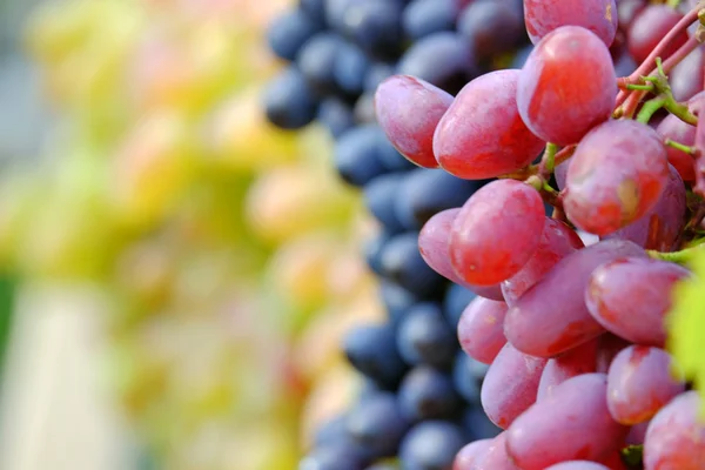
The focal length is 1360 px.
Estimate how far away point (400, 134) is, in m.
0.308
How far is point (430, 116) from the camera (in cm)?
30.5
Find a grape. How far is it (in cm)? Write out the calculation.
Pixel: (562, 303)
Endpoints: (519, 349), (618, 240)
Size in pixels = sqrt((618 - 519)^2 + (349 - 240)^2) = 147 px
Actual size: about 3.0 cm
Depth = focal length * actual size / size in pixels = 1360 * 3.0 / 147 = 27.8 cm
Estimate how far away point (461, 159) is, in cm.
29.5
